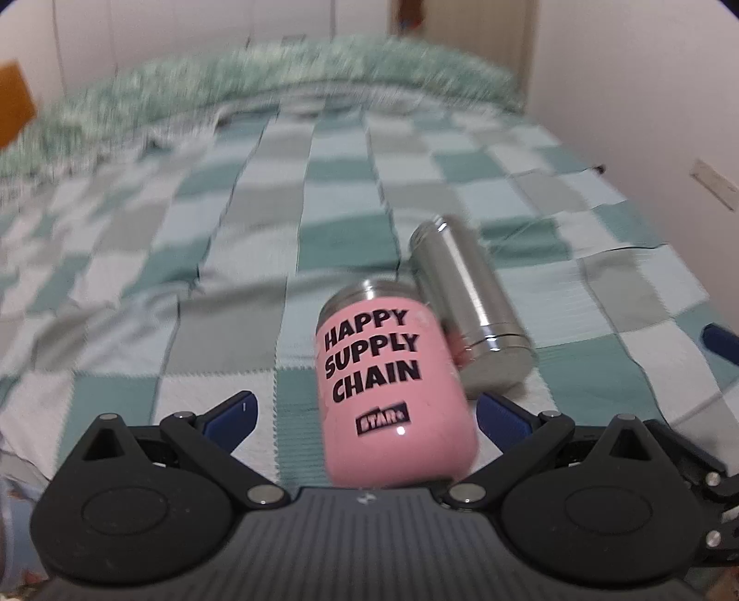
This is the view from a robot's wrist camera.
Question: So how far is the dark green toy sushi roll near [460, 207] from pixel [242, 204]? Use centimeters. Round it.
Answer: This photo doesn't show any dark green toy sushi roll.

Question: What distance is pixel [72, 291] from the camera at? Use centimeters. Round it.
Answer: 30 centimetres

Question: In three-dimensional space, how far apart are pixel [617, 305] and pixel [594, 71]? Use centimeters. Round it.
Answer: 174 centimetres

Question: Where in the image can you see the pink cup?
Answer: [393, 393]

